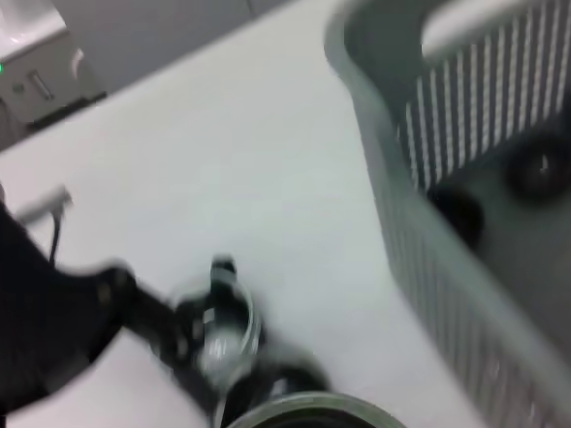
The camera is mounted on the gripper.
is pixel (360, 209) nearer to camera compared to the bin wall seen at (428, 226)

no

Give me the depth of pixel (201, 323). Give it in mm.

Maybe 419 millimetres.

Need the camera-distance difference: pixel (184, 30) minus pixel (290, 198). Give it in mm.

It's 160 millimetres farther away.

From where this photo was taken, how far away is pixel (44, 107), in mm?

About 1544 millimetres.

